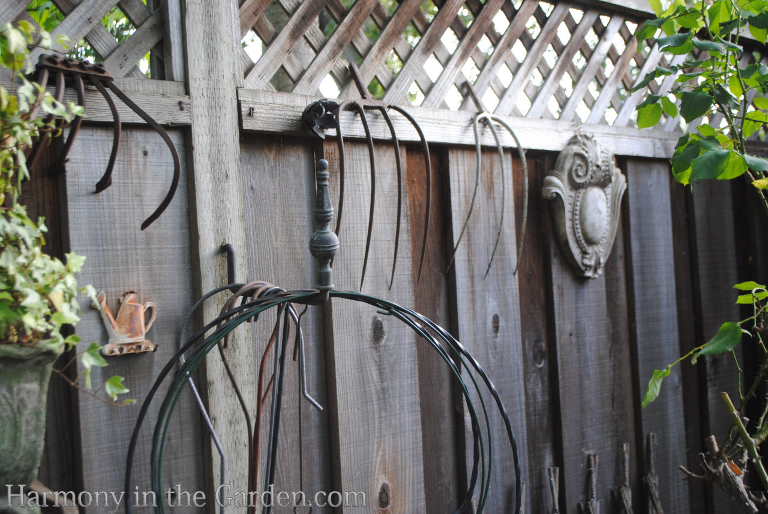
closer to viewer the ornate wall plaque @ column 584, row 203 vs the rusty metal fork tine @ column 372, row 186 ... the rusty metal fork tine
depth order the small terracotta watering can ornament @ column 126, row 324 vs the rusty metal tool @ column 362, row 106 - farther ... the rusty metal tool
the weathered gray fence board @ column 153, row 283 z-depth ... 107.7 cm
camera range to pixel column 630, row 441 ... 158.6 cm
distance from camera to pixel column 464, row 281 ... 136.4 cm
